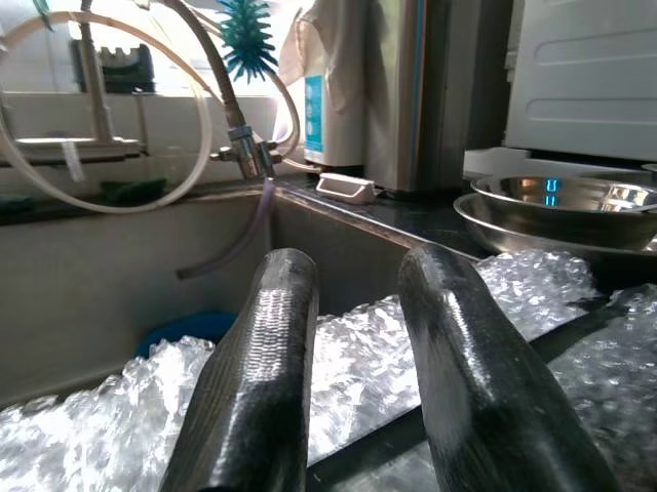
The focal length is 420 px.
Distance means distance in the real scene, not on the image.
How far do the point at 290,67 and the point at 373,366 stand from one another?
559 millimetres

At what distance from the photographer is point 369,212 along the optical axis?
1.469 feet

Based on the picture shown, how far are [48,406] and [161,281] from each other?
1.472 feet

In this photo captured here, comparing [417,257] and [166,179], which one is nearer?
[417,257]

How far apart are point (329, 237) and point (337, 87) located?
0.643 ft

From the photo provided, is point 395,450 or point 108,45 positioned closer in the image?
point 395,450

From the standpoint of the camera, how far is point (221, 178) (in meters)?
0.610

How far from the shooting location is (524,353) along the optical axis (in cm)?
6.3

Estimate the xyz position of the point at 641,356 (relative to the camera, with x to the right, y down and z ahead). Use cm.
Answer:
(12.8, 4.8, 16.9)

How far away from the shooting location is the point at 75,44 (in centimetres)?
48.0

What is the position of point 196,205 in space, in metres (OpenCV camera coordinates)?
(-0.178, -0.047, 0.555)

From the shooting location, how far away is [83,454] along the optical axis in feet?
0.350

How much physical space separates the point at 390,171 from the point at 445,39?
0.156 m

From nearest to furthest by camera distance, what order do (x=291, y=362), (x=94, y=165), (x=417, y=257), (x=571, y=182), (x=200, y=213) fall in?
(x=291, y=362) → (x=417, y=257) → (x=571, y=182) → (x=94, y=165) → (x=200, y=213)

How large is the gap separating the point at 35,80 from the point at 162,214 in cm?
20.6

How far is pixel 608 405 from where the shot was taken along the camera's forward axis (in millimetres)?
153

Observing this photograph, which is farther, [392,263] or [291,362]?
[392,263]

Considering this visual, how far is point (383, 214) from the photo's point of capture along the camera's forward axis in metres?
0.438

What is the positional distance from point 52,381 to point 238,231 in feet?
0.962

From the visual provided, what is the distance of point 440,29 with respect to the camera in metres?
0.458

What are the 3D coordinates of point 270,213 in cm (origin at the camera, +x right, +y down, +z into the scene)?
(-8.5, -3.8, 59.5)

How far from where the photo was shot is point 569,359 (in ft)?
0.530

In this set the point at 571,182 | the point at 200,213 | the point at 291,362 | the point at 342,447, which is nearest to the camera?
the point at 291,362
